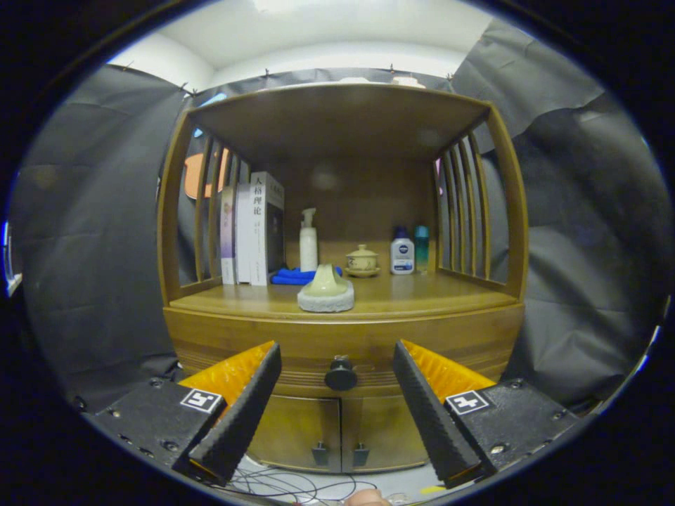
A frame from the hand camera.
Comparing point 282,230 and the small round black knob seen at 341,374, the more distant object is point 282,230.
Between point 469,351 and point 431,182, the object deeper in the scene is point 431,182.
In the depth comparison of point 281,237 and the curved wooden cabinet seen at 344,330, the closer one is the curved wooden cabinet seen at 344,330.
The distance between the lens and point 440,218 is 21.8 in.
